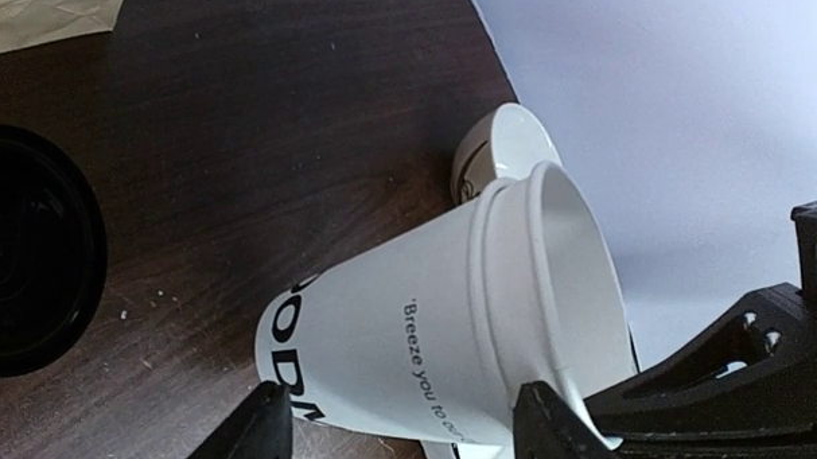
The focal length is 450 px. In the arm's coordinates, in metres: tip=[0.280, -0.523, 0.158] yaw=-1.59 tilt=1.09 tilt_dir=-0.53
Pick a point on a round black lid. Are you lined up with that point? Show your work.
Round black lid: at (10, 245)
Going straight down, the gripper lands at: (194, 377)
Gap right in the picture ~ -0.096 m
Gap up in the picture ~ 0.036 m
Picture right, in the arm's axes = (cos(yaw), sin(yaw)) = (cos(-1.59), sin(-1.59)) = (-0.019, -1.000)
Picture up, in the arm's axes = (-sin(yaw), cos(yaw)) = (1.000, -0.019)
Move = gap right * picture right + gap up * picture up = -0.096 * (-0.019, -1.000) + 0.036 * (1.000, -0.019) = (0.038, 0.095) m
Target = tip + move = (0.280, -0.523) + (0.038, 0.095) = (0.318, -0.428) m
Length of the move = sqrt(0.038**2 + 0.095**2) = 0.102 m
Lined up (within 0.02 m)? 0.102 >= 0.02, so no
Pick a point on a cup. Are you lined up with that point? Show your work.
Cup: at (412, 334)
Going straight down, the gripper lands at: (194, 377)
Gap right in the picture ~ 0.010 m
Gap up in the picture ~ 0.018 m
Picture right, in the arm's axes = (cos(yaw), sin(yaw)) = (cos(-1.59), sin(-1.59)) = (-0.019, -1.000)
Picture up, in the arm's axes = (-sin(yaw), cos(yaw)) = (1.000, -0.019)
Move = gap right * picture right + gap up * picture up = 0.010 * (-0.019, -1.000) + 0.018 * (1.000, -0.019) = (0.018, -0.010) m
Target = tip + move = (0.280, -0.523) + (0.018, -0.010) = (0.298, -0.533) m
Length of the move = sqrt(0.018**2 + (-0.010)**2) = 0.021 m
Lined up (within 0.02 m)? 0.021 >= 0.02, so no
